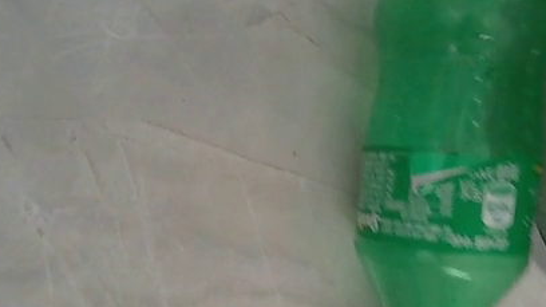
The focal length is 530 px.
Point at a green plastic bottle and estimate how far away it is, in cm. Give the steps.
Position in the image: (467, 23)
Opposite edges: (363, 157), (538, 182)
Span in pixels = √((538 - 363)² + (182 - 157)²) = 177 px
Physical span ≈ 5.7 cm
Distance = focal length × physical span / span in pixels = 530 × 5.7 / 177 = 17.1 cm
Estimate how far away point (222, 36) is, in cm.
17.6
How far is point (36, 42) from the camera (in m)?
0.153
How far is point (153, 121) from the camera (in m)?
0.170
